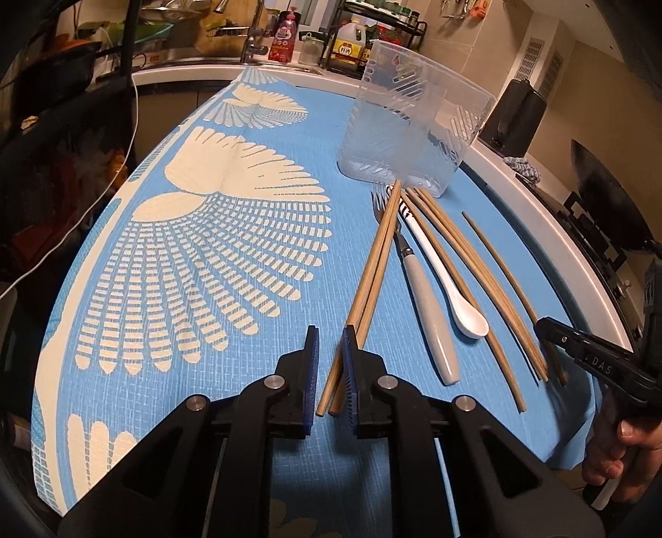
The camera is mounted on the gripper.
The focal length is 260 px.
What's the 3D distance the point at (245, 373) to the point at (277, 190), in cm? Just about 15.5 cm.
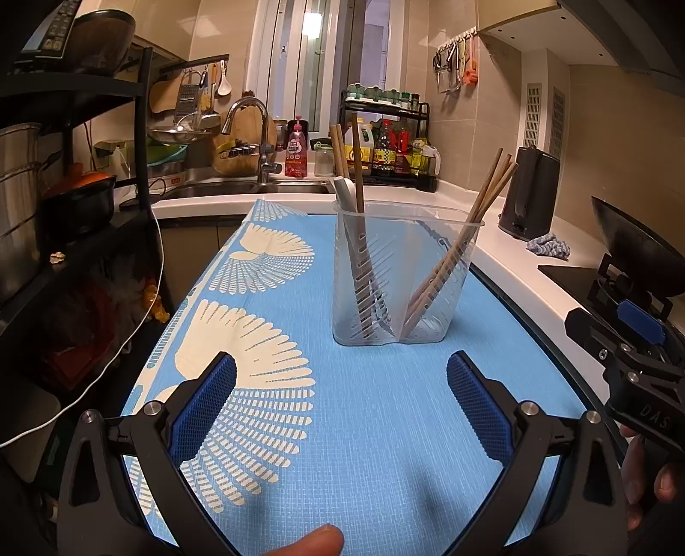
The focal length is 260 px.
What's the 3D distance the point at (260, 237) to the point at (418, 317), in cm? Just about 36.9 cm.
